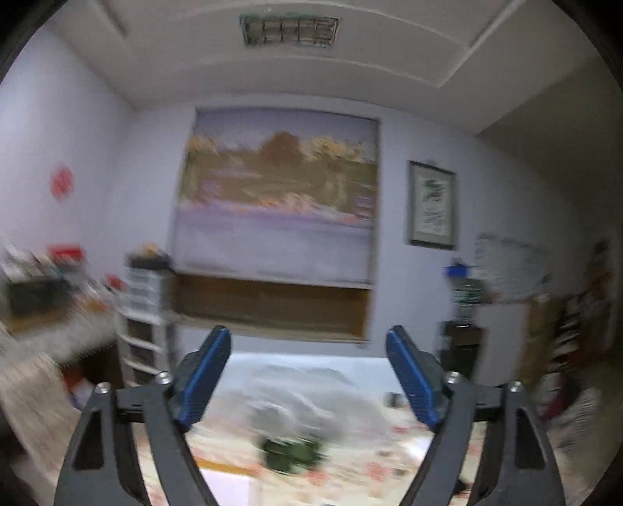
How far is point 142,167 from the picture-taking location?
159.1 cm

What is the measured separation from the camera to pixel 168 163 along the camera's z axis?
1.61 m

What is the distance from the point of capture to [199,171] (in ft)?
5.33

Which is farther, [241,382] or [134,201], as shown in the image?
[134,201]

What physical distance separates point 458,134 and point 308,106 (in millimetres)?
1499

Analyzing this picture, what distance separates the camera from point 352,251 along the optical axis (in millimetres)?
1705

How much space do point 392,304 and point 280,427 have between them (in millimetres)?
1295

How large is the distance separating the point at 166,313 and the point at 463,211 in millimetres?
2568

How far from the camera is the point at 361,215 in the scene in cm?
170.7

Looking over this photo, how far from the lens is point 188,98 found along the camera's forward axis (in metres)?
1.61

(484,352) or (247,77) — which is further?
(484,352)

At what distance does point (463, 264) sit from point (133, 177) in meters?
2.83

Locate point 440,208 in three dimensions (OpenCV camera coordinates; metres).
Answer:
(1.101, -0.468, 1.759)

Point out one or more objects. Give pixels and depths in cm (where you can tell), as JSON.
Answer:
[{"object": "dark cabinet", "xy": [461, 346], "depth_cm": 149.6}, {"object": "patterned tablecloth", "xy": [373, 466]}, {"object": "clear plastic food cover", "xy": [303, 397]}, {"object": "yellow-rimmed white tray", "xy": [229, 472]}]

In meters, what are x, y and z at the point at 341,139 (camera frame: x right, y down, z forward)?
(0.256, -0.978, 1.694)

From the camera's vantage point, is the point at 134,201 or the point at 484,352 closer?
the point at 134,201

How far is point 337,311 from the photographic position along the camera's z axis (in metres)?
1.82

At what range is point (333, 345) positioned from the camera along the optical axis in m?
1.70
